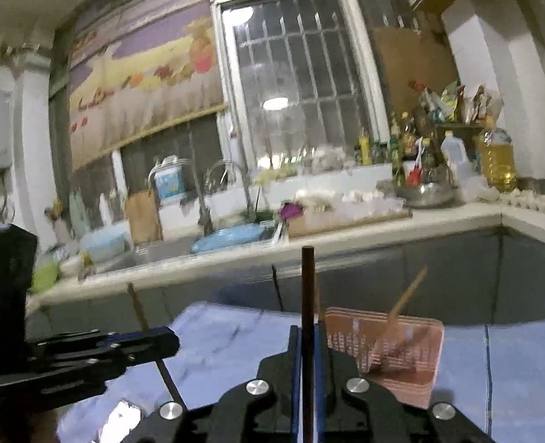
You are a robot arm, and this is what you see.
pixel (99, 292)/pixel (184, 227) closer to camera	pixel (99, 292)
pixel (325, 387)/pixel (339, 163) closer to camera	pixel (325, 387)
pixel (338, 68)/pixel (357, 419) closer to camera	pixel (357, 419)
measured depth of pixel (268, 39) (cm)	135
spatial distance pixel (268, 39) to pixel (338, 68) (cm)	43
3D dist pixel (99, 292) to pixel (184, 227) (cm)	56
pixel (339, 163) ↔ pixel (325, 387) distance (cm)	124
